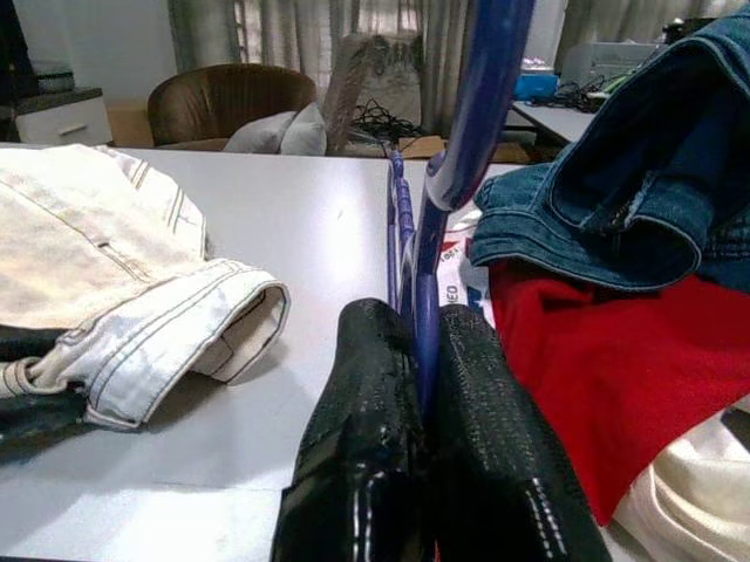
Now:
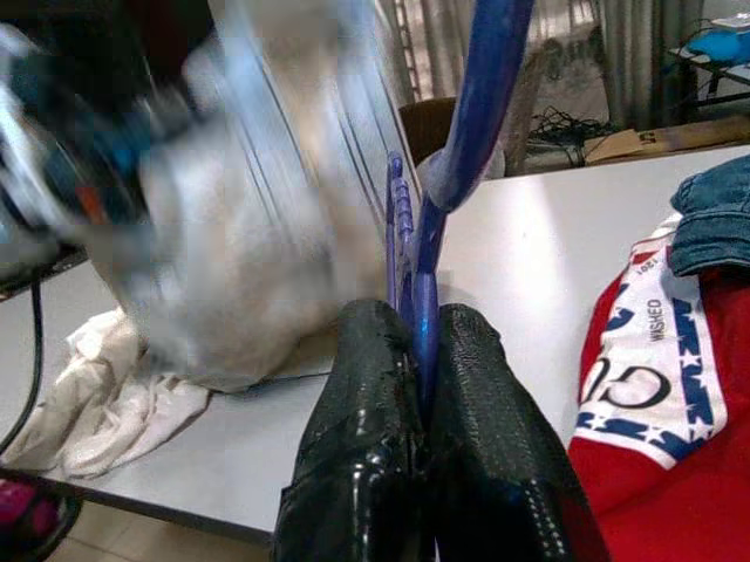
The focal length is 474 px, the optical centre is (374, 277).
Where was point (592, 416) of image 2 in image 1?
hidden
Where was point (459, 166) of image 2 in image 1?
on the gripper
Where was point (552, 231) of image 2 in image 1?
[367, 214]
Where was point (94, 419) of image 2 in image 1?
out of view
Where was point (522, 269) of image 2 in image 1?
[335, 247]
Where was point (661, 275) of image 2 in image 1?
[460, 264]
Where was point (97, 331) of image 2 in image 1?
out of view
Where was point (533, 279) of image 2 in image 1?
[346, 257]
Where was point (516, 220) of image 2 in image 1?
[333, 199]
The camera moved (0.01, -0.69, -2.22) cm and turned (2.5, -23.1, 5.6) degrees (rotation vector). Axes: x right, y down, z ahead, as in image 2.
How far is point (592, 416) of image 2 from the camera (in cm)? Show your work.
Same point in image 1: hidden, so can't triangulate
Depth ≈ 25.8 cm
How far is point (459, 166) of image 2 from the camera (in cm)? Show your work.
Same point in image 1: it moves with the camera, so can't triangulate
Depth ≈ 6.2 cm
